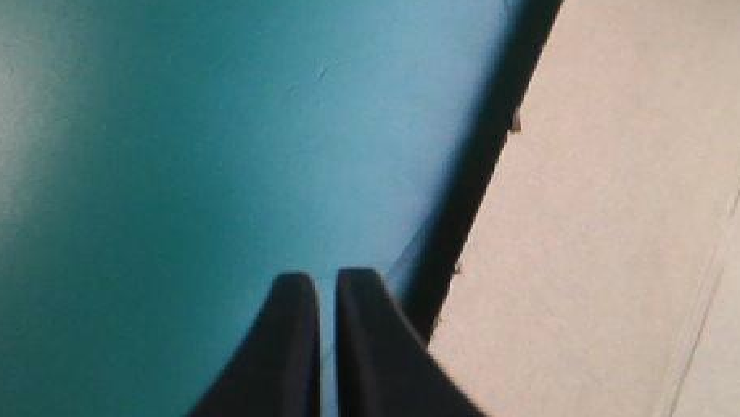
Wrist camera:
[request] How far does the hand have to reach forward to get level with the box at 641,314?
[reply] 145 mm.
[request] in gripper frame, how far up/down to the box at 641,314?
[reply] 97 mm down.
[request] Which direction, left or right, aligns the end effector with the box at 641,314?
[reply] Right.
